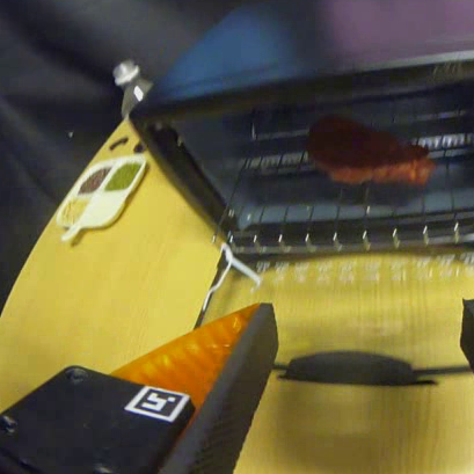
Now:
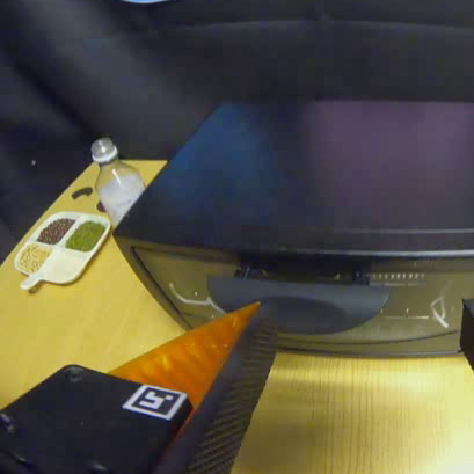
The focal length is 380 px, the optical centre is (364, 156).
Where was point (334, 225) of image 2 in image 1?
[349, 50]
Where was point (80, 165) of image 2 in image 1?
[115, 122]
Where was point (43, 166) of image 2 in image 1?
[80, 136]
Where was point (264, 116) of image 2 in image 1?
[278, 4]
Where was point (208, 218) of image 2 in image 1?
[222, 73]
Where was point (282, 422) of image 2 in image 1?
[330, 321]
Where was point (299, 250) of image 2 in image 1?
[313, 72]
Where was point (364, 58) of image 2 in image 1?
out of view
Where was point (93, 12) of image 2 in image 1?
out of view
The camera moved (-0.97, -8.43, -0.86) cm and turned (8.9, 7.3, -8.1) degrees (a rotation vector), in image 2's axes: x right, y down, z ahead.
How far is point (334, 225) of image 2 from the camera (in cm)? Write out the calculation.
Match in image 1: (349, 50)
Lens distortion: too large to triangulate
Depth by eye ≈ 21.9 cm
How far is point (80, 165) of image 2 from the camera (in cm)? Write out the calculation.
Match in image 1: (115, 122)
Lens distortion: too large to triangulate
Depth by eye ≈ 68.6 cm
